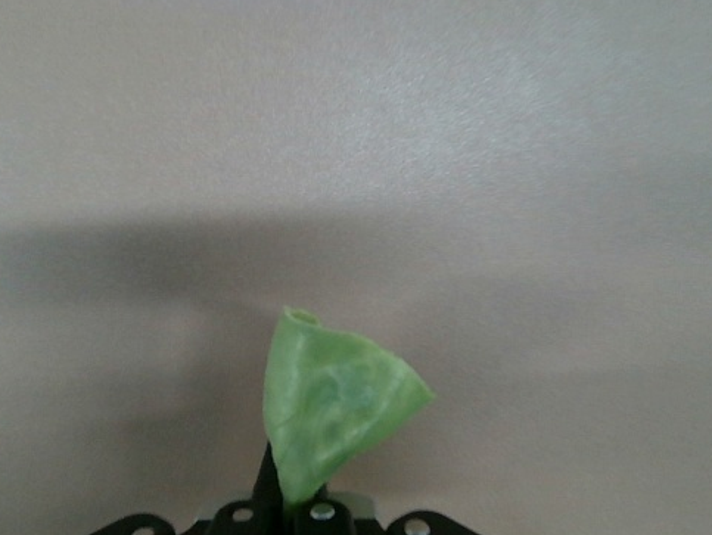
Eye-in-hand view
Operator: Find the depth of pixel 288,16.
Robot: 176 millimetres
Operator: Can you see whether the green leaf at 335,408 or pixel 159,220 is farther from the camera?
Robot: Pixel 159,220
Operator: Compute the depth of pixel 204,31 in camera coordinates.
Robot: 176 millimetres
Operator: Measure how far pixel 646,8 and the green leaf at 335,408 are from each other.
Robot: 159 millimetres
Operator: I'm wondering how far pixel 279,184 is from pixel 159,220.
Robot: 40 millimetres
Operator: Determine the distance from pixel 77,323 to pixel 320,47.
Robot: 120 millimetres
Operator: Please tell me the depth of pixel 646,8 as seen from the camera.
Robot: 182 millimetres
